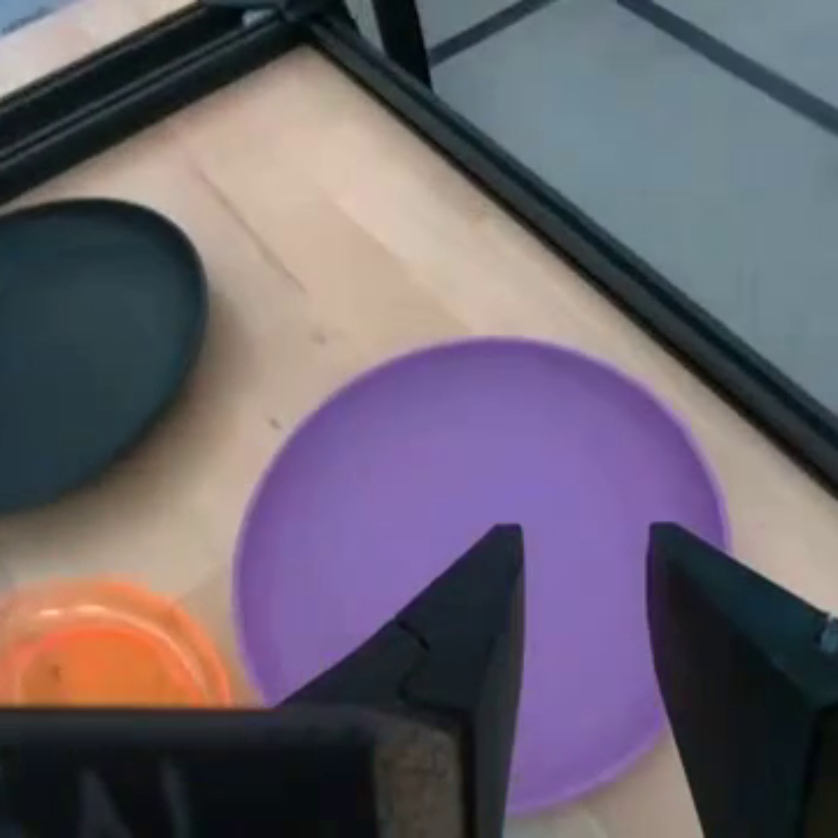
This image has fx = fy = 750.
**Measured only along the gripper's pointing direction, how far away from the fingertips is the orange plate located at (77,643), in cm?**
17.1

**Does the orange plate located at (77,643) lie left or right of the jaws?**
left

